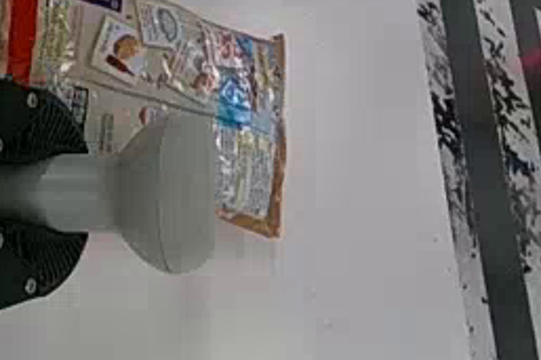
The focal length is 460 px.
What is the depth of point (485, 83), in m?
2.242
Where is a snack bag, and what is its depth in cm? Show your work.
Position in the image: (135, 60)
Edge pixels: (0, 27), (285, 141)
Size in the image = √((285 - 0)² + (141 - 27)²) = 307 px
Real size ≈ 20.9 cm
Distance from the camera = focal length · real size / size in the image = 460 · 20.9 / 307 = 31.3 cm
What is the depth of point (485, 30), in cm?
237.3
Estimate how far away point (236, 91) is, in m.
0.335
